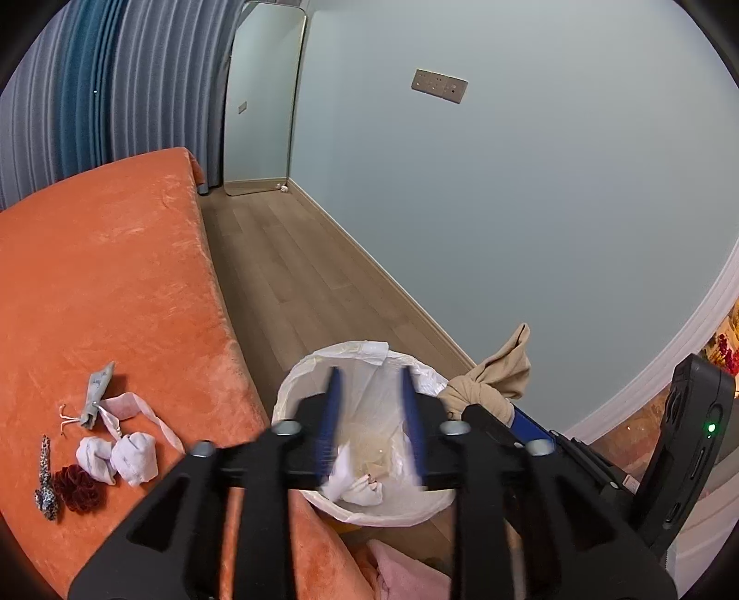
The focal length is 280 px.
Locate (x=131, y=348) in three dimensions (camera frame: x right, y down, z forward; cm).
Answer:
(-36.4, 7.5, 31.3)

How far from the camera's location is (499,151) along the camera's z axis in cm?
72.1

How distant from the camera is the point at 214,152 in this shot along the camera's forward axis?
1488 millimetres

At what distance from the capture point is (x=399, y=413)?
1.447ft

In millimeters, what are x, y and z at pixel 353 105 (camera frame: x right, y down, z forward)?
(-89, -954, 1161)

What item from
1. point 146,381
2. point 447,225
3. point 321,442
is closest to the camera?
point 321,442

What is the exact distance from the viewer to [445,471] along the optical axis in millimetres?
68

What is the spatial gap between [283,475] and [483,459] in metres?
0.056

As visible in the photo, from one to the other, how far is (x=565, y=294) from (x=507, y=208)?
12.27 inches

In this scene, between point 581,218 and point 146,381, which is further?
point 581,218

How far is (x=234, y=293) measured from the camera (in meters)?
1.086

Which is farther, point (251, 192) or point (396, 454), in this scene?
point (251, 192)

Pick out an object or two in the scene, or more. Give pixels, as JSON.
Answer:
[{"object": "lined bin", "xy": [295, 396]}, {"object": "white paper", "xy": [339, 475]}]

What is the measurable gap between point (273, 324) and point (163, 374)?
2.377ft

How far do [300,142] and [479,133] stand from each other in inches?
52.55

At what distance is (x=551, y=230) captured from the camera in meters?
0.672

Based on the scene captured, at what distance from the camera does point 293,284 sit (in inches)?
47.94

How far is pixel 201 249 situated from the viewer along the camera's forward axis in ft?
1.788
